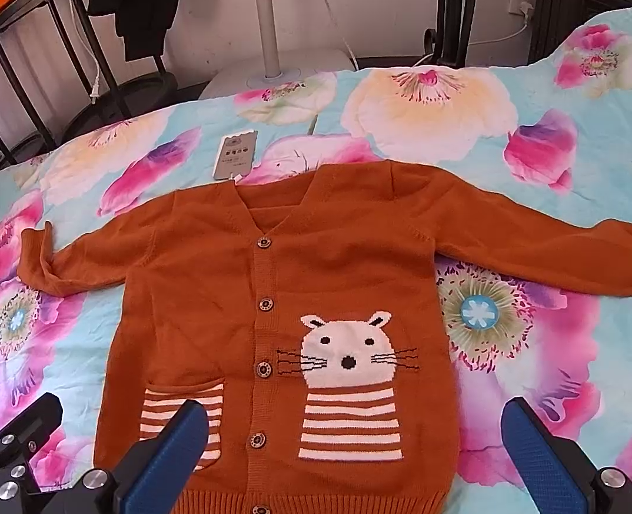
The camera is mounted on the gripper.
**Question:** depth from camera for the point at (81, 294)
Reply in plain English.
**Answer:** 35.5 cm or so.

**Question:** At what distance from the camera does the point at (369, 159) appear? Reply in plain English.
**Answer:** Around 40.5 cm.

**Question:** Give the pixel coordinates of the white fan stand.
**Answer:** (266, 17)

